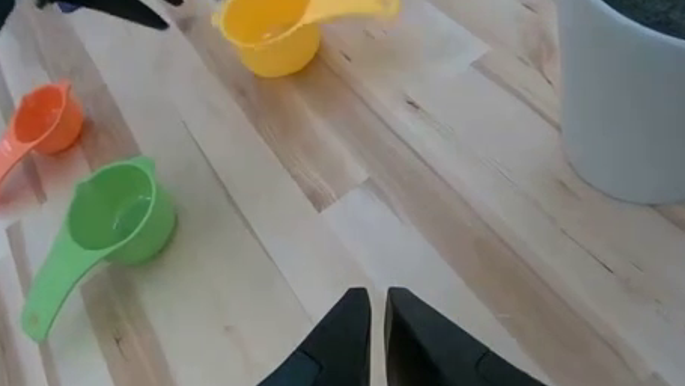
Q1. Is the end effector's horizontal position to the left of the yellow cup at pixel 268,18? True or false?
A1. false

Q2. If the robot picked up the yellow cup at pixel 268,18, which way would it have to carry it in the image to reach the white pot at pixel 676,104, down or up?
A2. down

Q3. Give the sideways direction in the photo in which the orange cup at pixel 44,130 must be moved to align with the gripper.
A3. right

Q4. Is 20 cm forward too far, in the sense that the gripper's fingertips would go past the yellow cup at pixel 268,18? True or false?
A4. false

